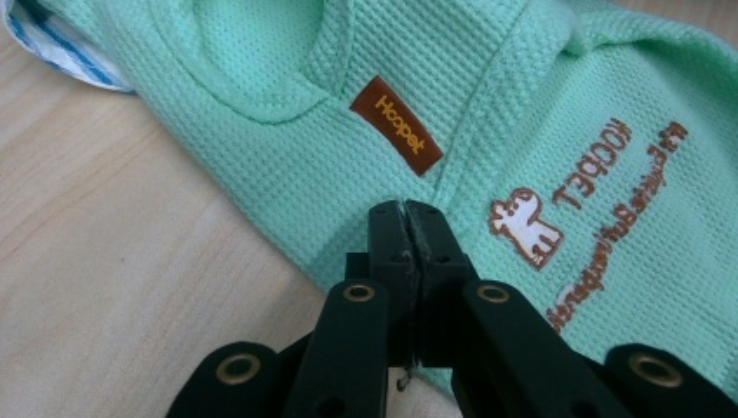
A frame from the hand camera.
1. Is the spot at pixel <319, 166> at less than 9 in from the camera? Reply YES or NO.
YES
2. What is the depth value of the spot at pixel <646, 44>?
5.4 in
3. How far into the scene is the spot at pixel <535, 157>, counting from the camera?
4.4 in
4. At what distance from the camera does the spot at pixel <576, 25> appear?
5.1 in
5. Find the distance between the spot at pixel <61, 335> and the camera.
3.9 in
6. How far apart, point to point, are the spot at pixel <576, 25> and the spot at pixel <646, 44>?
1.3 in
